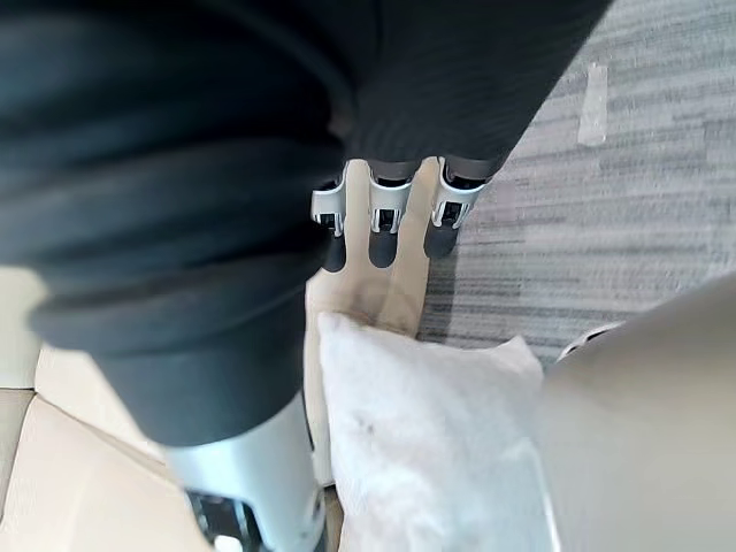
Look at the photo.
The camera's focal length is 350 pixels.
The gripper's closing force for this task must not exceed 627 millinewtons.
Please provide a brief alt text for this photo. A robotic hand with dark and silver fingers hovers near a white pillow and cream upholstery above a grey floor.
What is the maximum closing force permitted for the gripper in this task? 627 millinewtons
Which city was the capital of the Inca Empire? Cusco was the capital of the Inca Empire.
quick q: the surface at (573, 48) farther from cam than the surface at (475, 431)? No
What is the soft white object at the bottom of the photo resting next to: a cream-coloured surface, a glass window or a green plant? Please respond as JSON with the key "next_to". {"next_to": "a cream-coloured surface"}
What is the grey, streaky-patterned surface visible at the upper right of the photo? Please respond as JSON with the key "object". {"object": "floor"}
